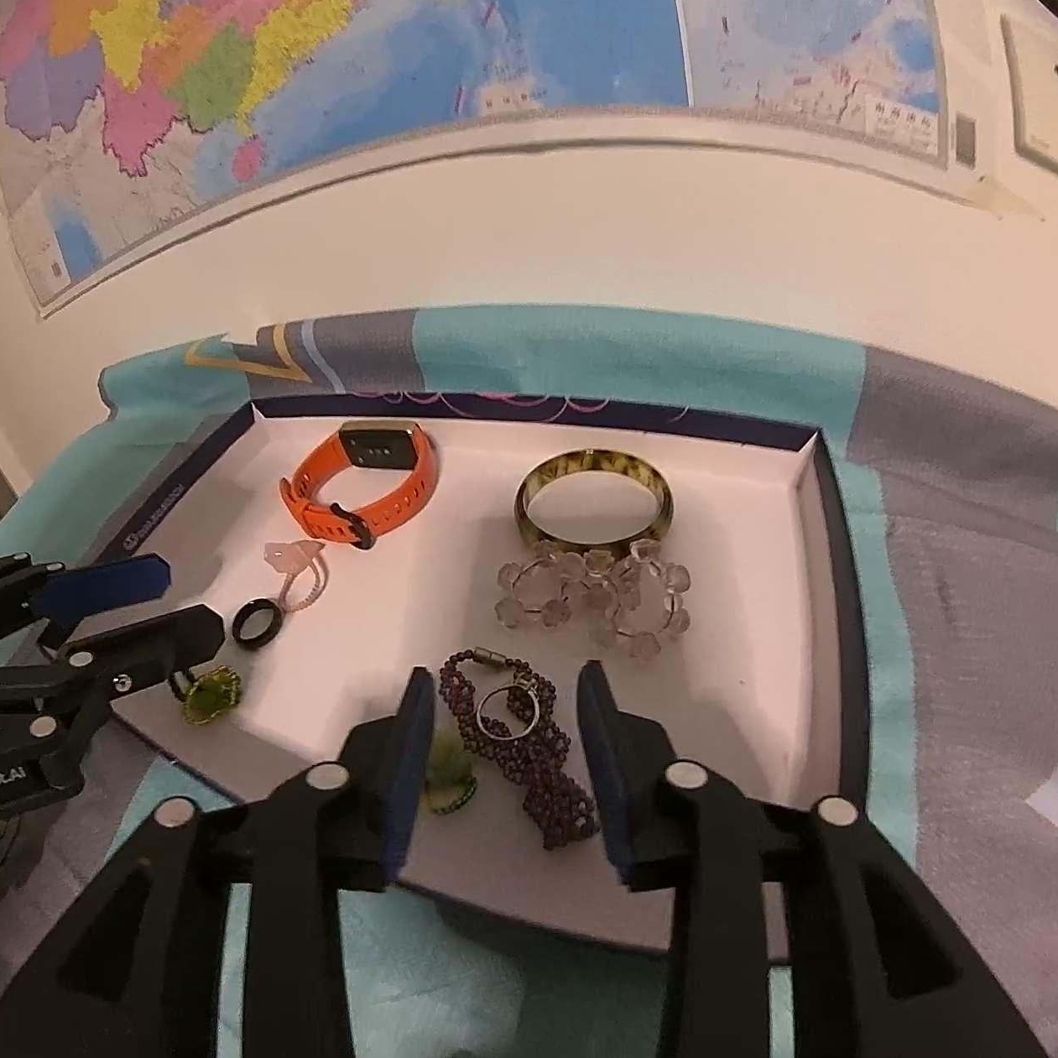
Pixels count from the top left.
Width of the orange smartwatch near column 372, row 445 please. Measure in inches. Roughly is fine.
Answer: 3 in
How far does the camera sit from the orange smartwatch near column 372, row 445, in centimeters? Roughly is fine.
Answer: 23 cm
